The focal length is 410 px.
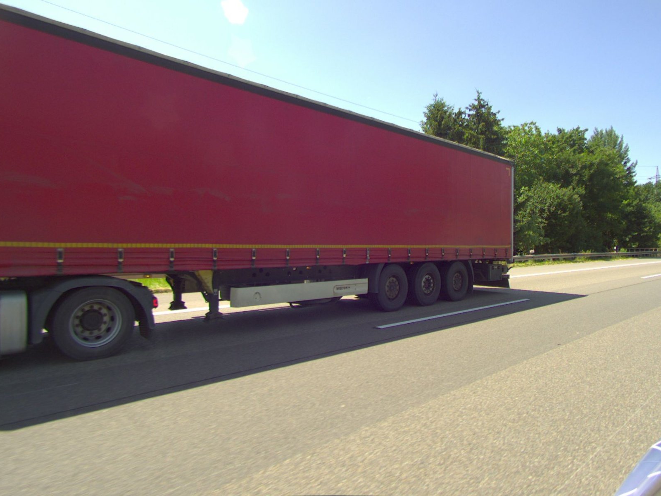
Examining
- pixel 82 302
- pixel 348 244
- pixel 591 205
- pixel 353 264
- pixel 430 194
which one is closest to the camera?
pixel 82 302

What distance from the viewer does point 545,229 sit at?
36.1 meters

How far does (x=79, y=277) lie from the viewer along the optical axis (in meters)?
5.70

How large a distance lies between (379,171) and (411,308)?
119 inches

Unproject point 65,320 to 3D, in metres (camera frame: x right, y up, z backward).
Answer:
(-4.10, -1.07, -6.43)

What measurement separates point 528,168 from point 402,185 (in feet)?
146

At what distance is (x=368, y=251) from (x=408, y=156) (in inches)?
94.5

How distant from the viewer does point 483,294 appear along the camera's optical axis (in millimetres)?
11935

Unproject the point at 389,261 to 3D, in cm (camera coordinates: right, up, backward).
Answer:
(128, -27, -887)

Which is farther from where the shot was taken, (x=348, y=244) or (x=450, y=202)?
(x=450, y=202)

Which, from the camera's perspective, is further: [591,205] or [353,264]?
[591,205]

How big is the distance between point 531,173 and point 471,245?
3949 cm

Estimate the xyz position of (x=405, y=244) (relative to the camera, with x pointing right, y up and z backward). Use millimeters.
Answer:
(1685, 84, -9148)

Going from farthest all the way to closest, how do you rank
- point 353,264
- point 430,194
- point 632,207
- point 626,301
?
point 632,207 → point 626,301 → point 430,194 → point 353,264

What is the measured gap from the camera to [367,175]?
330 inches

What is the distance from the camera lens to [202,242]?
6.06 m

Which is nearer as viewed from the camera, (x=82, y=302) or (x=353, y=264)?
(x=82, y=302)

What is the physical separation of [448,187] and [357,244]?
3.52 m

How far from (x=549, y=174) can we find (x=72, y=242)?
181 ft

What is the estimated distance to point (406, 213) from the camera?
918 cm

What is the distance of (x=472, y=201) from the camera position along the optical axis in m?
11.0

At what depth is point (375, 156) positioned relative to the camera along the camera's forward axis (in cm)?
854

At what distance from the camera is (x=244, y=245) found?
6.53m
